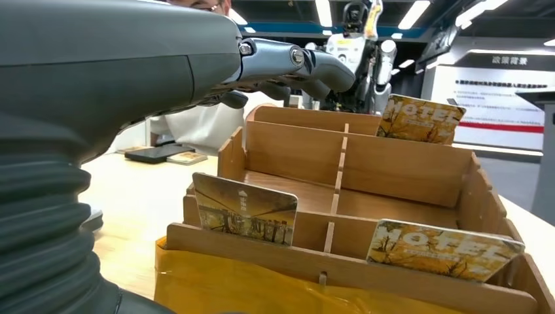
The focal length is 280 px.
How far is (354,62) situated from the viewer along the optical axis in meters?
1.760
